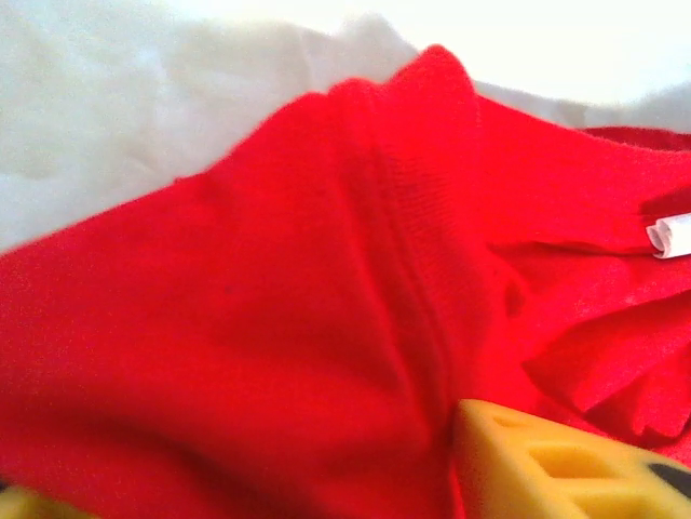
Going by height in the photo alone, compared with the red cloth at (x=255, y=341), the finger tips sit lower.
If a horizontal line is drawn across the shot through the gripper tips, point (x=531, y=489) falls below it.
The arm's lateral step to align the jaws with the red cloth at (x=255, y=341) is 1.7 cm to the left.
